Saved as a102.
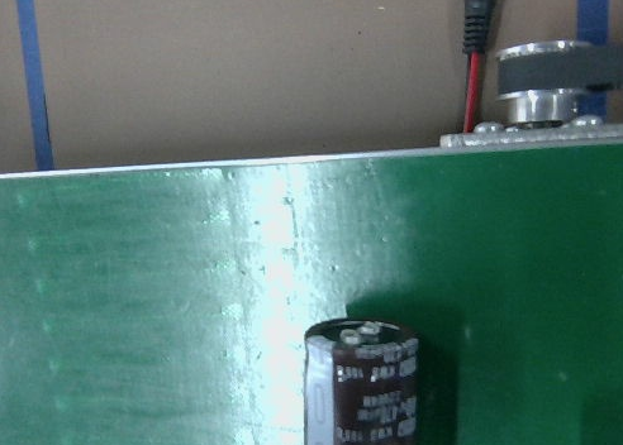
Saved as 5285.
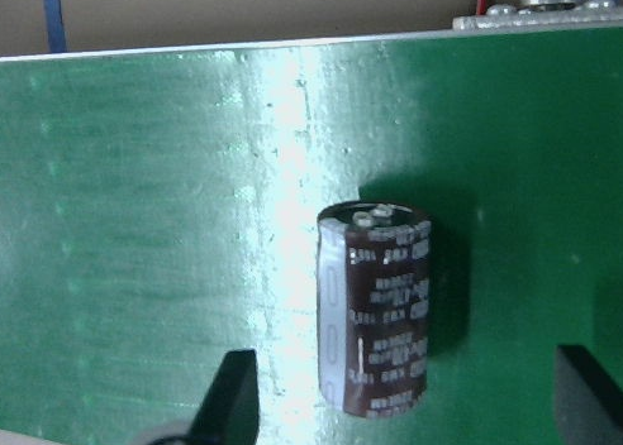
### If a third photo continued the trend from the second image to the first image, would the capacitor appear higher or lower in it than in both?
lower

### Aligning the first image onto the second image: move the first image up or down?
up

